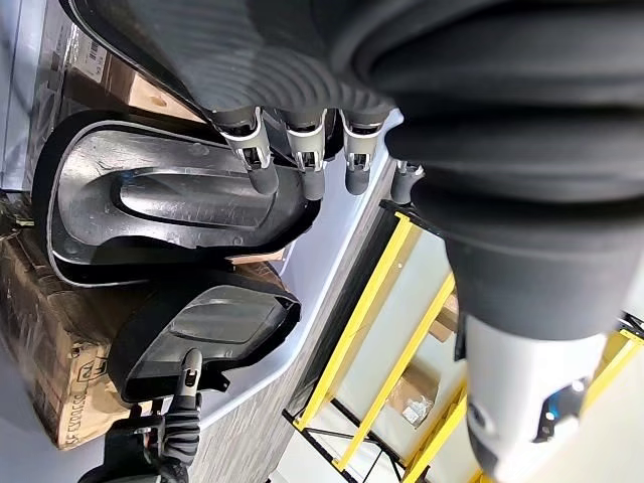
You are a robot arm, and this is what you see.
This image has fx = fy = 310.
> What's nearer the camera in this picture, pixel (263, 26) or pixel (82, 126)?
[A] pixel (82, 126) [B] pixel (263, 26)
[B] pixel (263, 26)
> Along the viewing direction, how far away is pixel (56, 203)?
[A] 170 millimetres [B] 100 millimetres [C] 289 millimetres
[C] 289 millimetres
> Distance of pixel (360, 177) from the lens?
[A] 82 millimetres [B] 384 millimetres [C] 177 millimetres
[C] 177 millimetres
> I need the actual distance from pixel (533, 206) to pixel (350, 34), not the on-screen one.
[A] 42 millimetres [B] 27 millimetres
[A] 42 millimetres
